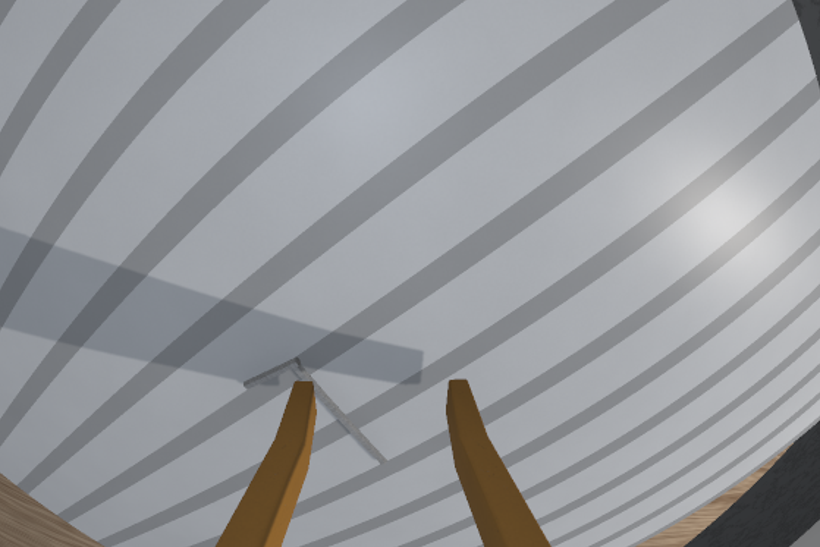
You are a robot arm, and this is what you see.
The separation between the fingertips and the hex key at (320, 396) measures 0.023 meters.
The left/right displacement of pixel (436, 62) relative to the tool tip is 0.013 meters right.
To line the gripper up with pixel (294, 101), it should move 0.022 meters left and 0.088 meters up.
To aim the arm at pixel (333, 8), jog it 0.012 meters left and 0.112 meters up.
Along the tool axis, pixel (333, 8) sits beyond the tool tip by 0.007 meters.
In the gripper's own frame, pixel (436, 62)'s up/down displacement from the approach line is 0.098 meters up.
